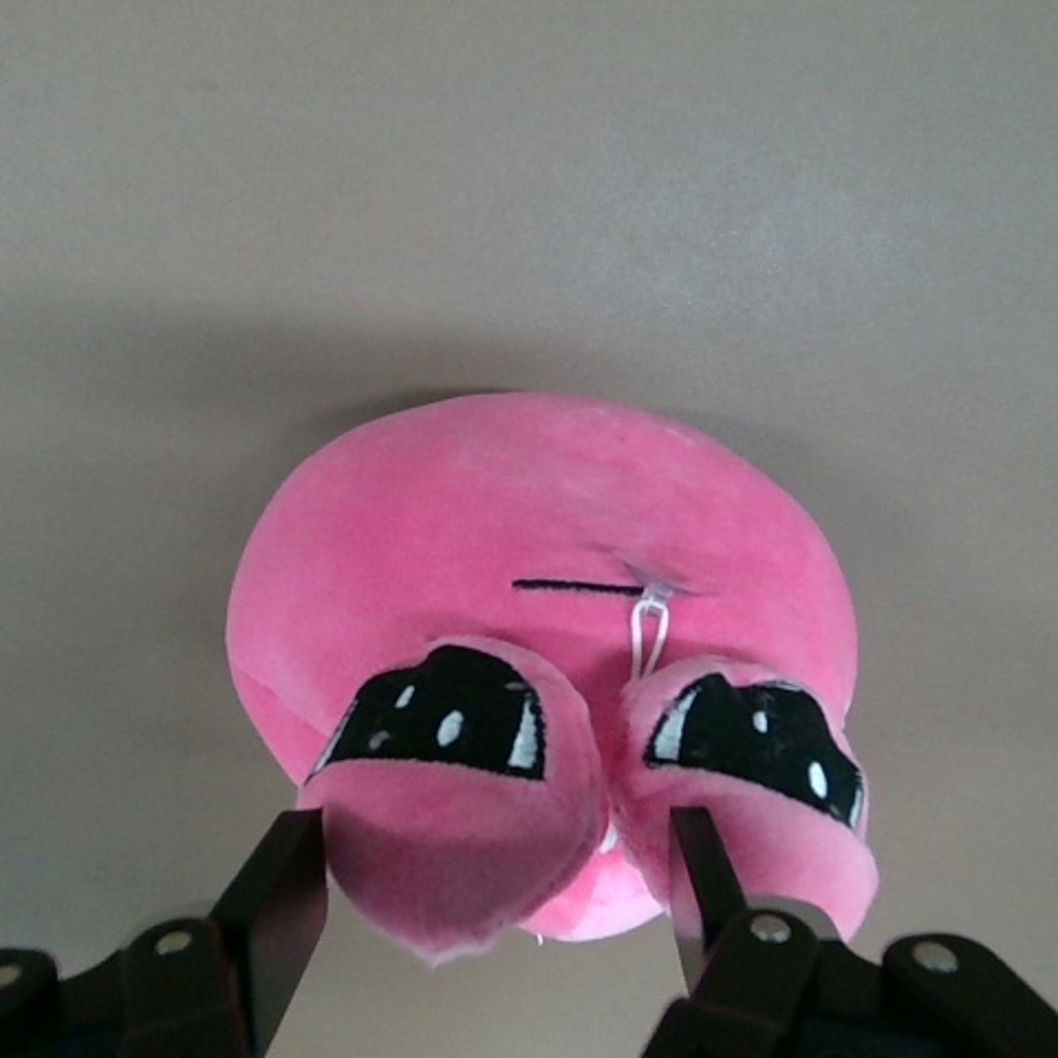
Operator: Please report the distance between the lens and the toy. Give it in inches. Roughly is fine. Answer in JSON.
Robot: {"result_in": 7}
Operator: I'd like to know the width of the toy. Give it in inches. Roughly is fine. Answer in JSON.
Robot: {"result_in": 7}
